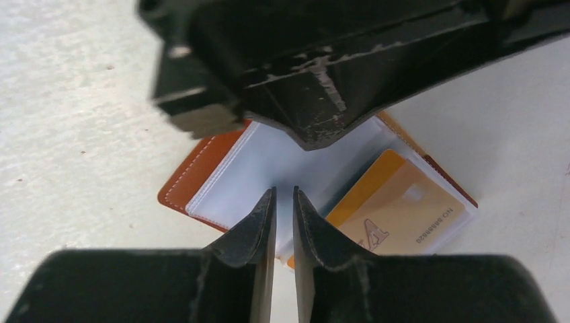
Input: Please report the distance between the lens and pixel [439, 229]. In millimeters, please.
Output: 157 mm
Input: Estimate how far from the lens pixel [45, 176] is. In millimeters, please.
Output: 134 mm
Input: the camera and pixel [427, 153] more than 80 mm apart? (Y/N)
Output: Y
Input: I want to know how far pixel [179, 237] is from the camera. In millimeters, please.
Output: 162 mm
Input: Tell me the distance between pixel [439, 229] and pixel [335, 165]. In millimeters, please.
Output: 68 mm
